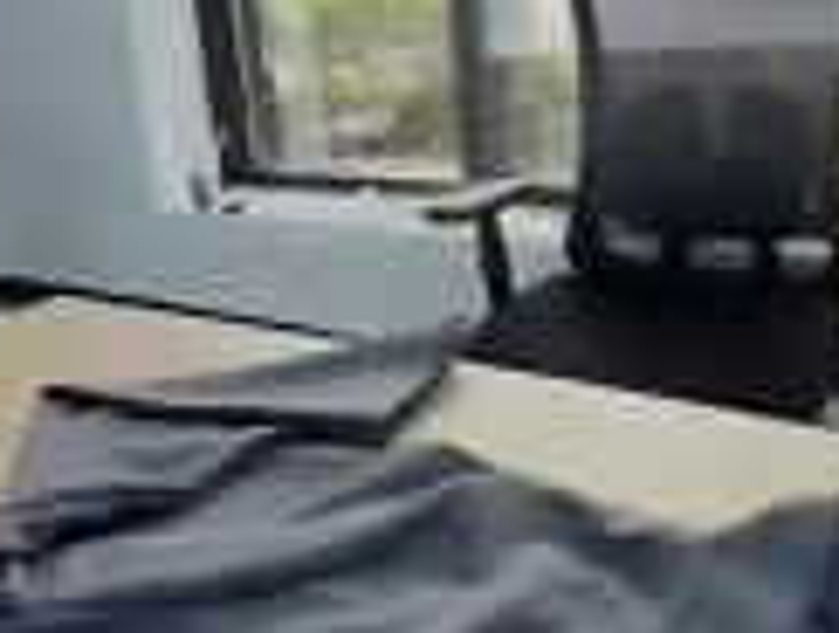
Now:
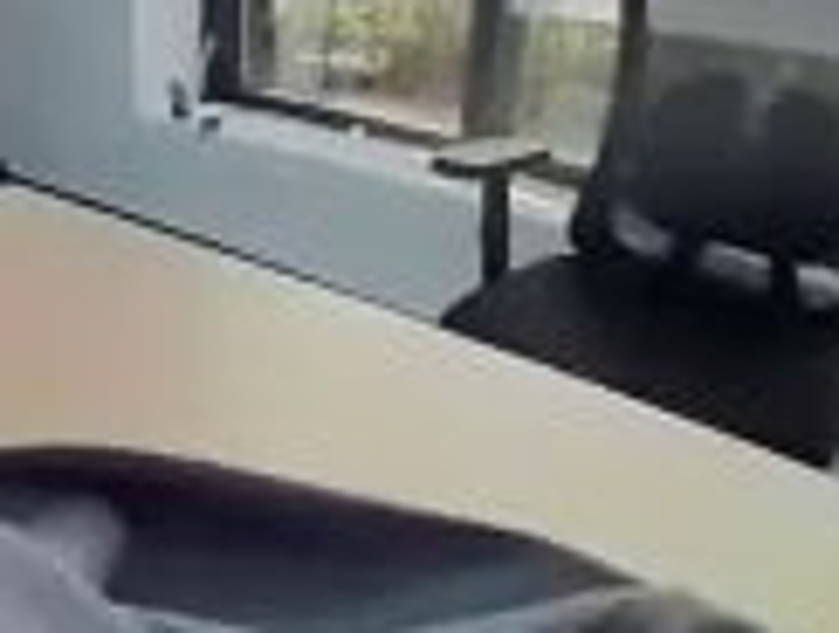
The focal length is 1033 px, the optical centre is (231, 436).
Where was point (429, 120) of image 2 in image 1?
[434, 167]
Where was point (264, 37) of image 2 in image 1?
[271, 117]
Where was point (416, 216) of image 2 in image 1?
[429, 260]
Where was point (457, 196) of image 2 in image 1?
[454, 239]
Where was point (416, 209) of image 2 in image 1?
[427, 254]
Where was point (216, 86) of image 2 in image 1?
[233, 171]
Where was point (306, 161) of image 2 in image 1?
[320, 227]
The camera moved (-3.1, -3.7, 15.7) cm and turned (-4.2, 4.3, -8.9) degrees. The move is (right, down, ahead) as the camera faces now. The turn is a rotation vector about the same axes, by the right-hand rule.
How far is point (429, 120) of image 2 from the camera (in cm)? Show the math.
Same point in image 1: (434, 167)
Lens distortion: too large to triangulate
Depth ≈ 246.3 cm
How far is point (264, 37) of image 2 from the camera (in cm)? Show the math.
Same point in image 1: (271, 117)
Lens distortion: too large to triangulate
Depth ≈ 278.1 cm
